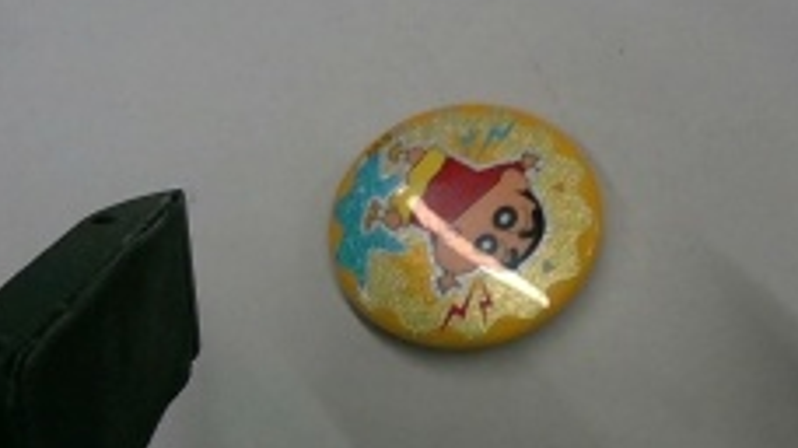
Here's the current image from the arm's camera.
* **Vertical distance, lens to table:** 11.3 centimeters
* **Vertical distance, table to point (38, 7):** 0.0 centimeters
